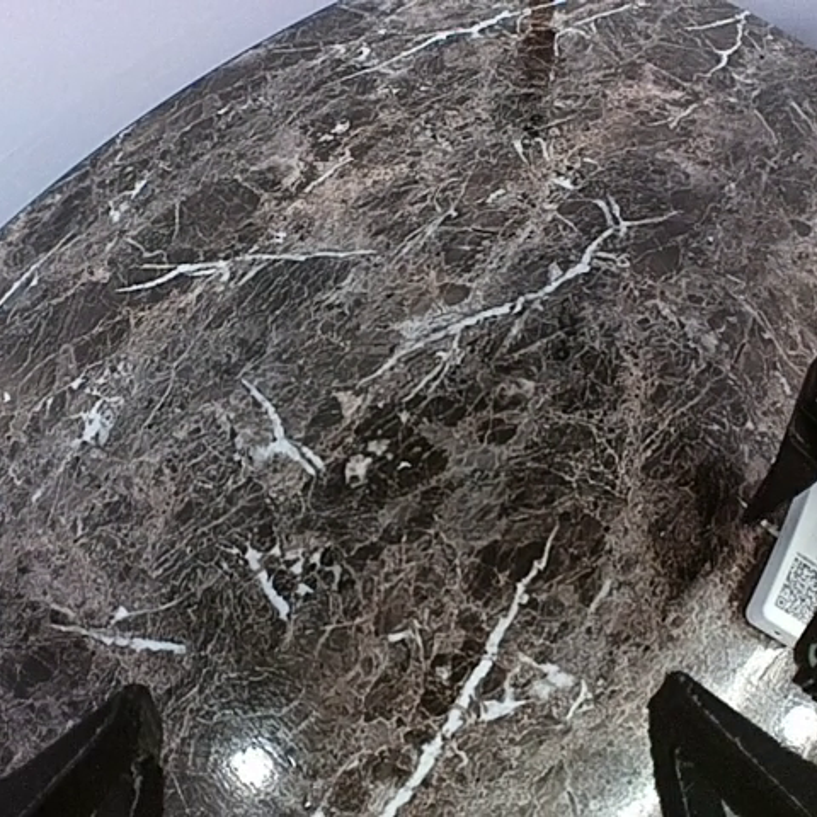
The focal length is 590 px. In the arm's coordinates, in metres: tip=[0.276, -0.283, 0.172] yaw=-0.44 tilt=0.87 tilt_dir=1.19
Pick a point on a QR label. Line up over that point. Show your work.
QR label: pixel (807, 582)
Going straight down, the gripper lands at: (436, 691)
Error right in the image ≈ 0.173 m
Error up in the image ≈ 0.027 m
Image right, in the arm's axes = (cos(yaw), sin(yaw)) = (cos(-0.44), sin(-0.44)) = (0.905, -0.426)
Image up, in the arm's axes = (-sin(yaw), cos(yaw)) = (0.426, 0.905)
Move = error right × image right + error up × image up = 0.173 × (0.905, -0.426) + 0.027 × (0.426, 0.905) = (0.168, -0.049) m
Goal = tip + move = (0.276, -0.283) + (0.168, -0.049) = (0.444, -0.332) m
Length of the move = √(0.168² + (-0.049)²) = 0.175 m
Lined up to begin with (within 0.02 m)? 0.175 ≥ 0.02, so no
